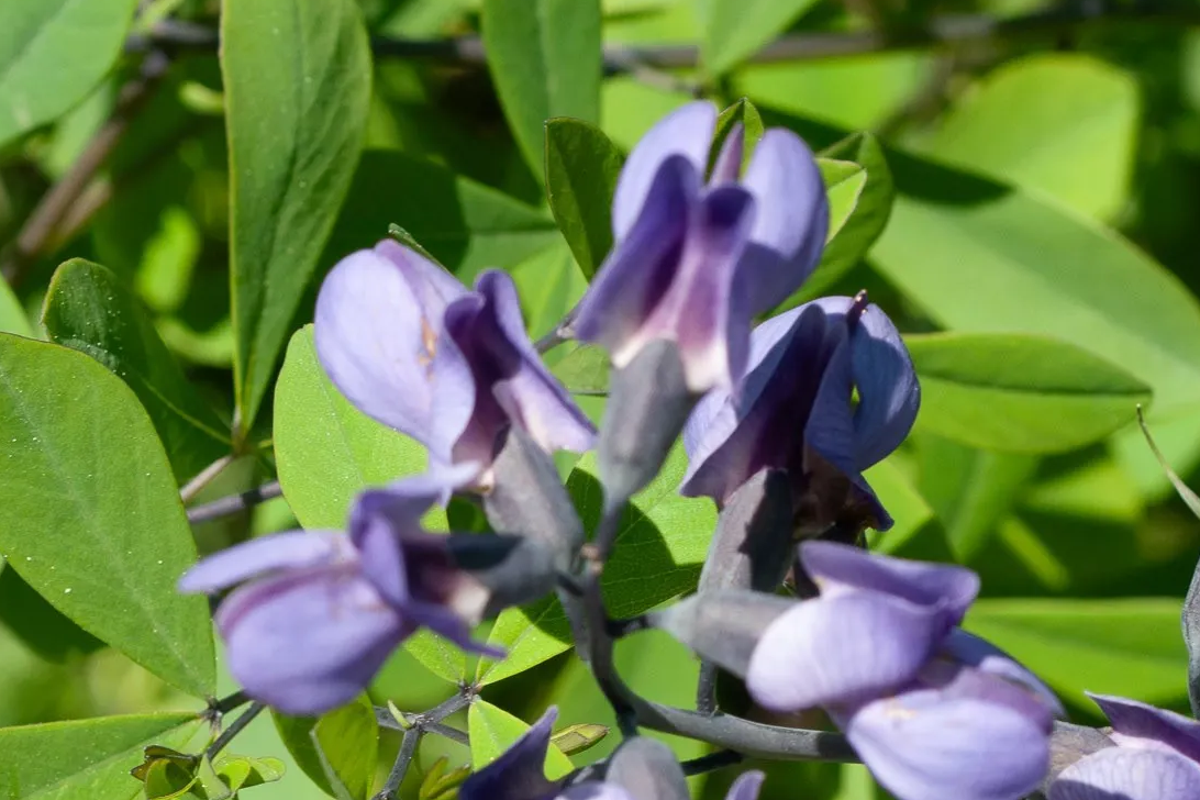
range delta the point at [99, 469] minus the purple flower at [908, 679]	3.8 cm
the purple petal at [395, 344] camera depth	24.9 cm
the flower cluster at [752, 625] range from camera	23.1 cm
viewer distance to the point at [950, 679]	22.6 cm
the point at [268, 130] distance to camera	28.3 cm
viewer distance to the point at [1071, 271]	34.8 cm
